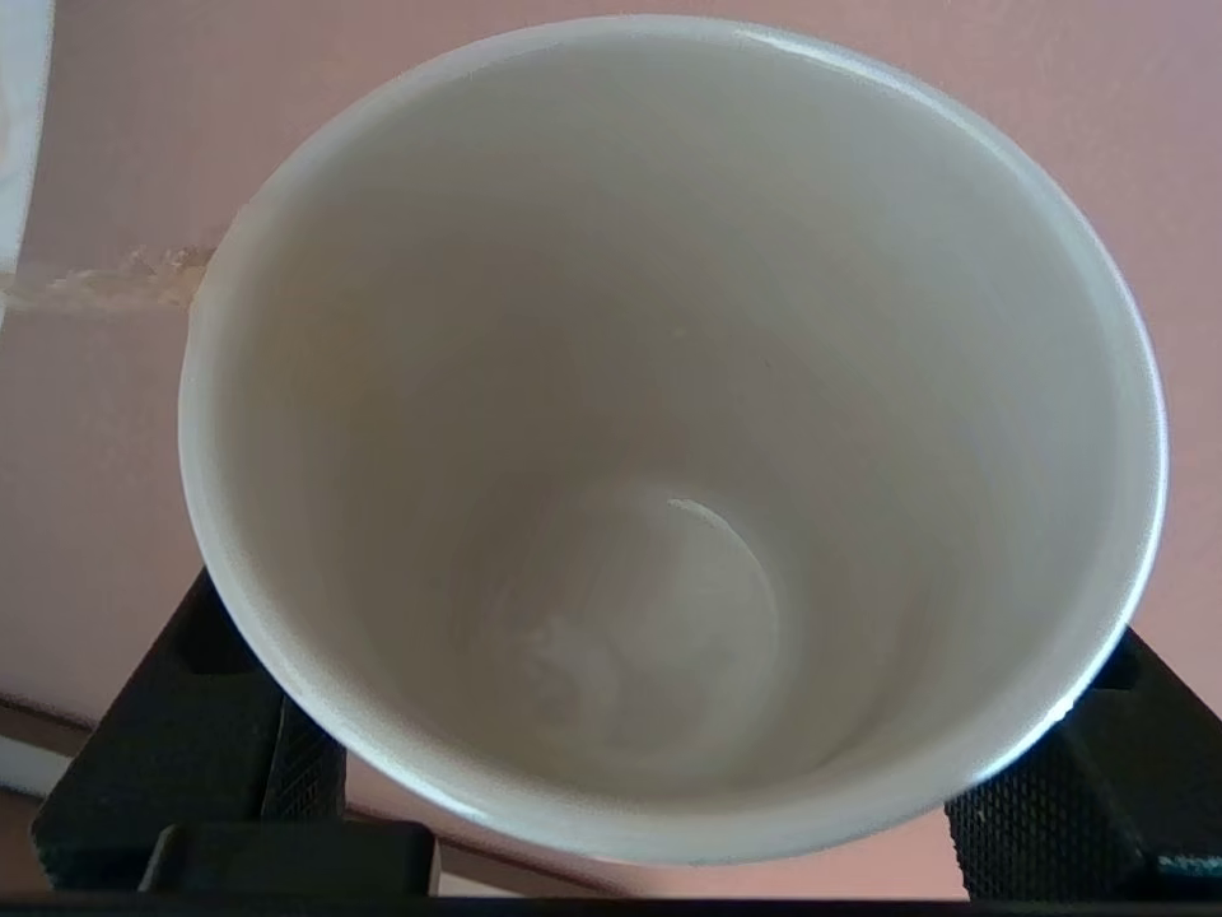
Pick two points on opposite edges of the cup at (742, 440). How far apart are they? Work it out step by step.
True size ≈ 7.5 cm
Edges: (180, 440), (1166, 440)
Size in the image = 1166 − 180 = 986 px
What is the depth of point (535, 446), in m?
0.129
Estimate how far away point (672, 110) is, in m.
0.081
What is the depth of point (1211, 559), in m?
0.289
